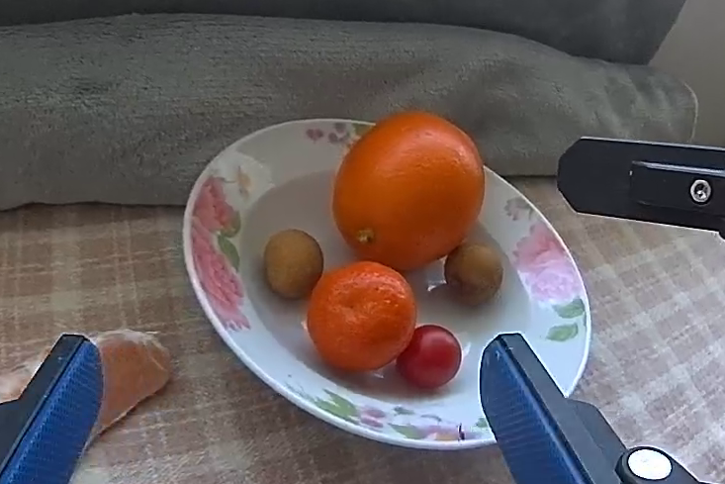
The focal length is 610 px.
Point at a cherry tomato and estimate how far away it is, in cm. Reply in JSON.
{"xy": [432, 355], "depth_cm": 21.9}
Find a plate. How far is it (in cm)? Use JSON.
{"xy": [262, 186], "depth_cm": 27.3}
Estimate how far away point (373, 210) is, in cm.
24.2
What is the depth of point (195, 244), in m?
0.223
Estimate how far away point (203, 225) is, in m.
0.235
